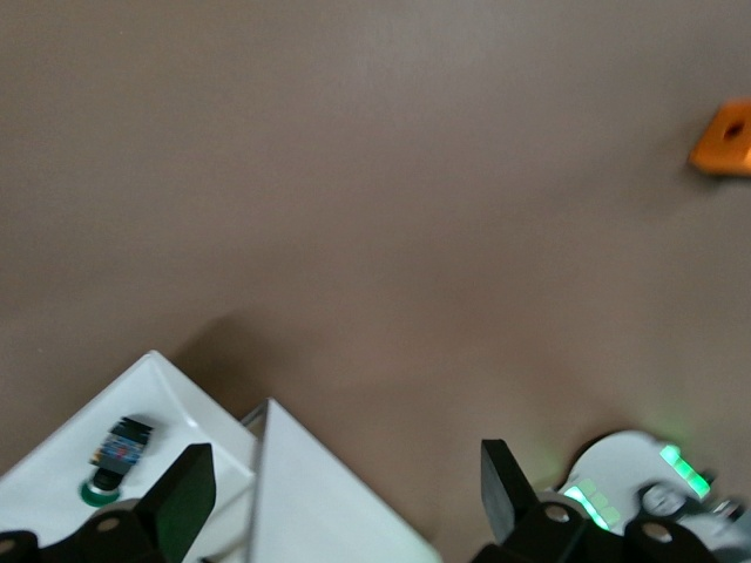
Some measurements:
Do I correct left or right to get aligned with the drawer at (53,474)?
Hmm, left.

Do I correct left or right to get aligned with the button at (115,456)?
Hmm, left.

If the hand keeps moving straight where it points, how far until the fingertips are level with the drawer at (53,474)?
The drawer at (53,474) is 10.2 in ahead.

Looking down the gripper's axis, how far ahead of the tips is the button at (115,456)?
The button at (115,456): 9.7 in.

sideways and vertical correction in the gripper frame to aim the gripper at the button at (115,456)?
To center the button at (115,456) on the tool axis, the gripper moves 9.2 in left and 5.2 in down.

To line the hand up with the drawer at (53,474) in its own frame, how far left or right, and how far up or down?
It's 11.9 in left and 6.2 in down in the gripper's frame.

